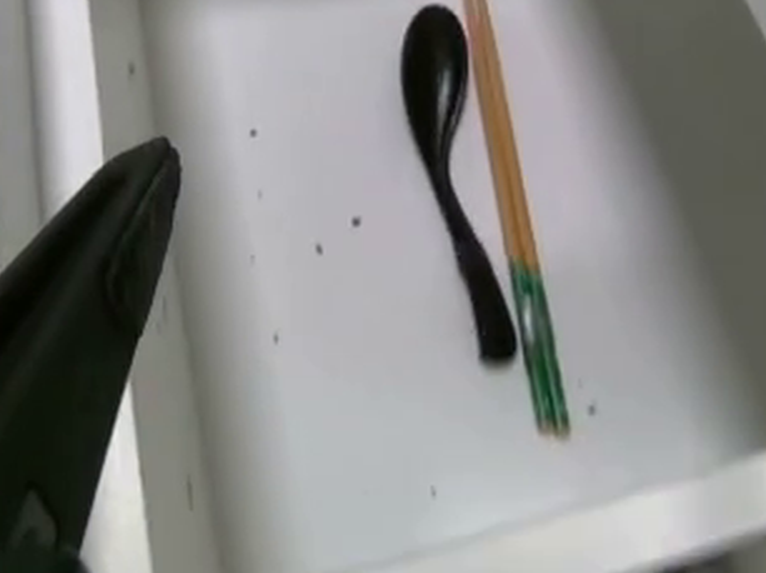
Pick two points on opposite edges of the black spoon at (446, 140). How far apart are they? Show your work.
Real span ≈ 15.6 cm
Edges: (425, 9), (483, 362)
Span in pixels = √((483 - 425)² + (362 - 9)²) = 358 px
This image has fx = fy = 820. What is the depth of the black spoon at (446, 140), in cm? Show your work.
Distance = focal length × real span / span in pixels = 820 × 15.6 / 358 = 35.7 cm
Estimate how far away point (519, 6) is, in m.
0.397
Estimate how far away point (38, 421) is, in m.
0.080
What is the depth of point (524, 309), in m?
0.335
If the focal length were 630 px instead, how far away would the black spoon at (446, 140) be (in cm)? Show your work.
Distance = focal length × real span / span in pixels = 630 × 15.6 / 358 = 27.5 cm
